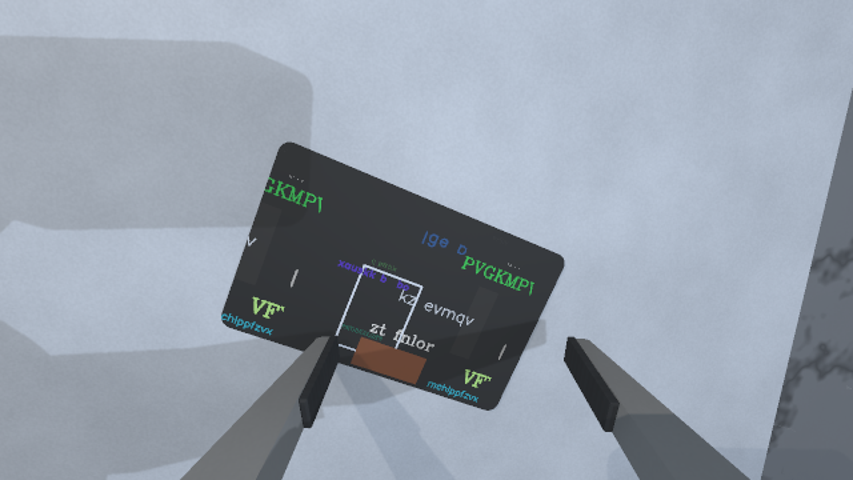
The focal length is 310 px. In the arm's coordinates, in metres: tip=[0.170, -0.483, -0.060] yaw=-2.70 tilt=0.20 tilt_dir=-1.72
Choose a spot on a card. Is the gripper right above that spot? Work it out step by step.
Card: at (388, 280)
Going straight down, the gripper lands at: (448, 338)
Error right in the picture: about -0.018 m
Error up in the picture: about 0.018 m
Picture right, in the arm's axes = (cos(yaw), sin(yaw)) = (cos(-2.70), sin(-2.70)) = (-0.904, -0.427)
Picture up, in the arm's axes = (-sin(yaw), cos(yaw)) = (0.427, -0.904)
Move = error right * picture right + error up * picture up = -0.018 * (-0.904, -0.427) + 0.018 * (0.427, -0.904) = (0.024, -0.009) m
Goal = tip + move = (0.170, -0.483) + (0.024, -0.009) = (0.194, -0.492) m
Distance to move = sqrt(0.024^2 + (-0.009)^2) = 0.026 m
Lined up (within 0.02 m)? 0.026 >= 0.02, so no
